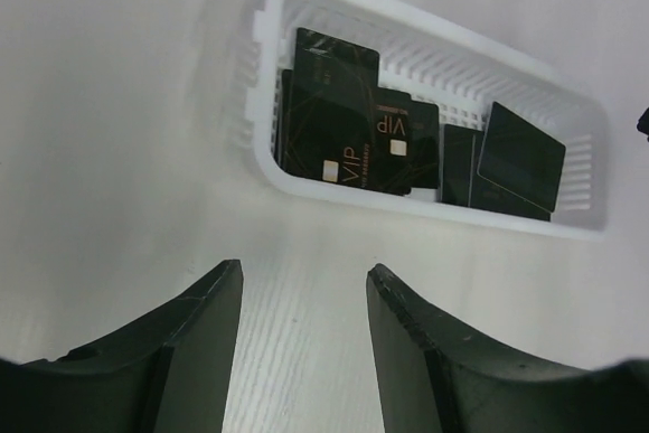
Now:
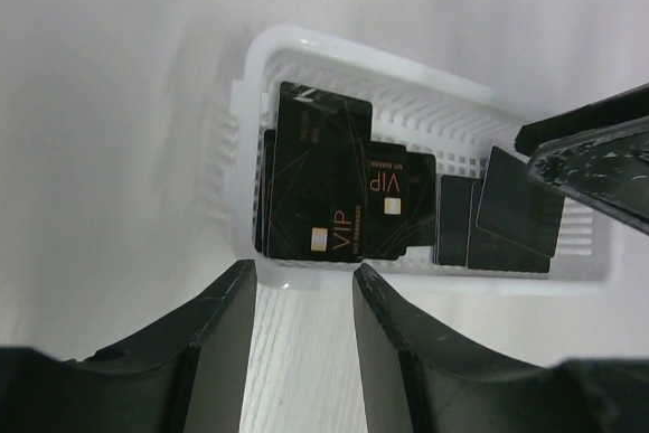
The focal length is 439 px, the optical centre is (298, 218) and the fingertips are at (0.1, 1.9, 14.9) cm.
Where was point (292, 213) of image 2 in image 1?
[306, 145]
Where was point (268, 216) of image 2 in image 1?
[284, 145]
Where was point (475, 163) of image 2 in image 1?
[476, 118]
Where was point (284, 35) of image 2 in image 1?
out of view
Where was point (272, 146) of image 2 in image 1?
[288, 84]
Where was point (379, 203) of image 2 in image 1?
[386, 143]
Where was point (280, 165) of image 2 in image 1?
[295, 100]
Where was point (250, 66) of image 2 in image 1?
[270, 0]
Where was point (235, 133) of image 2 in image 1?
[256, 59]
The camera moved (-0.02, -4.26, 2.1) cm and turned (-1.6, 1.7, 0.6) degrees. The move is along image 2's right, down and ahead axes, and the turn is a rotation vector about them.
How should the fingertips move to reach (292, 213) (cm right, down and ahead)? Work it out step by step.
Same point in image 1: (306, 145)
Lens distortion: small
With the camera's turn undone = (306, 145) rotated by (1.6, -1.7, -0.6) degrees = (292, 132)
Parallax in y = 132 − 213 = -81 px
Pixels from centre = 132 − 218 = -86 px
Depth = (focal length × move down − pixels from centre × move ahead) / parallax = (439 × (-4.26) − (-86) × 2.1) / (-81) = (-1870.14 − (-180.6)) / (-81) = -1689.54 / (-81) = 20.9 cm
Right of the camera = (x − centre x) × depth / focal length = (292 − 298) × 20.9 / 439 = -0.3 cm
Down from the camera = (y − centre y) × depth / focal length = (213 − 218) × 20.9 / 439 = -0.2 cm
Offset = (right, down, depth) − fingertips = (-0.3, -0.2, 20.9) − (0.1, 1.9, 14.9) = (-0.4, -2.1, 6.0) cm
Between the fingers? no
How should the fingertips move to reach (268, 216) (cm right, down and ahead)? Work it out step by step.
Same point in image 1: (284, 145)
Lens distortion: small
With the camera's turn undone = (284, 145) rotated by (1.6, -1.7, -0.6) degrees = (270, 132)
Parallax in y = 132 − 216 = -84 px
Pixels from centre = 132 − 218 = -86 px
Depth = (focal length × move down − pixels from centre × move ahead) / parallax = (439 × (-4.26) − (-86) × 2.1) / (-84) = (-1870.14 − (-180.6)) / (-84) = -1689.54 / (-84) = 20.1 cm
Right of the camera = (x − centre x) × depth / focal length = (268 − 298) × 20.1 / 439 = -1.4 cm
Down from the camera = (y − centre y) × depth / focal length = (216 − 218) × 20.1 / 439 = -0.1 cm
Offset = (right, down, depth) − fingertips = (-1.4, -0.1, 20.1) − (0.1, 1.9, 14.9) = (-1.5, -2.0, 5.2) cm
Between the fingers? no
